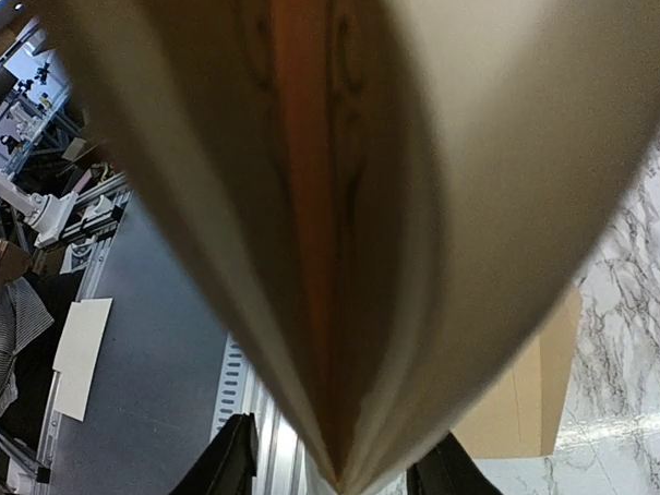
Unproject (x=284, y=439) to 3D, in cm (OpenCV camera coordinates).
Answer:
(-4.3, 18.6, 33.0)

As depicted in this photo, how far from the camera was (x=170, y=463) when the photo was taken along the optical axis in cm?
36.7

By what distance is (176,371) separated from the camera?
17.07 inches

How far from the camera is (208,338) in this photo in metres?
0.437

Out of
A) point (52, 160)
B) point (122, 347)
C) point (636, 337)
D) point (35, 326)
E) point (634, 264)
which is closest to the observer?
point (636, 337)

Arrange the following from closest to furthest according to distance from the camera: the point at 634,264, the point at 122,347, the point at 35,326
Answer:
the point at 634,264 < the point at 122,347 < the point at 35,326

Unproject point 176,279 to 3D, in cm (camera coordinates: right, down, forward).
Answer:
(-22.4, 4.8, 51.8)

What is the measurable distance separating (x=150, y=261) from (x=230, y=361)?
0.888ft

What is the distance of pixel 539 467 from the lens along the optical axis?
22.6cm

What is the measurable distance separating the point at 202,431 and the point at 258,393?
0.286 feet

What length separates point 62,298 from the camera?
2.458 feet

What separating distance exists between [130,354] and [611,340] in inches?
23.00

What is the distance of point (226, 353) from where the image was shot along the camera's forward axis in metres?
0.413

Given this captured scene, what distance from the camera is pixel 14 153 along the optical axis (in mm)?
2419

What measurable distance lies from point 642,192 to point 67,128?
3.739 m

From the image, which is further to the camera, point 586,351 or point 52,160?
point 52,160

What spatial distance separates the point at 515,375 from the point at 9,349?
1050mm

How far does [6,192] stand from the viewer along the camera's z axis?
75.9 centimetres

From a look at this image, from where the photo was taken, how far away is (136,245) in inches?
24.22

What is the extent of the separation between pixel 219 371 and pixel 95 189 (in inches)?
26.54

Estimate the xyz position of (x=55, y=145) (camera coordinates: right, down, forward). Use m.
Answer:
(-2.407, -0.887, 2.610)

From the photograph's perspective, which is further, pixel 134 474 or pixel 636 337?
pixel 134 474

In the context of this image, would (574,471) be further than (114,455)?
No
